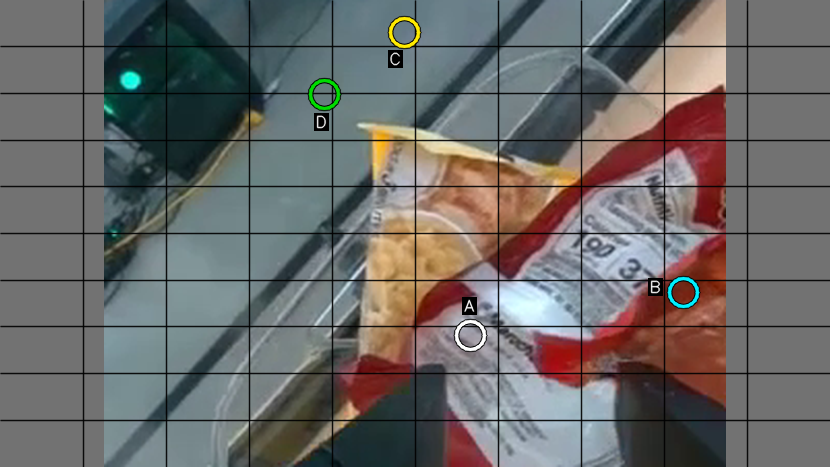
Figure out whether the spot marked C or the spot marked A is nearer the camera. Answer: The spot marked A, by the look of it.
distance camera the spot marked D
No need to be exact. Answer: Roughly 266 cm from the viewpoint.
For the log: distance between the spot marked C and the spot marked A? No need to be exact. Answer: About 254 cm.
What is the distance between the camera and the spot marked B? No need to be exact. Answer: 11 cm from the camera.
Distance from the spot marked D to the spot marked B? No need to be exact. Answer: I get 263 cm.
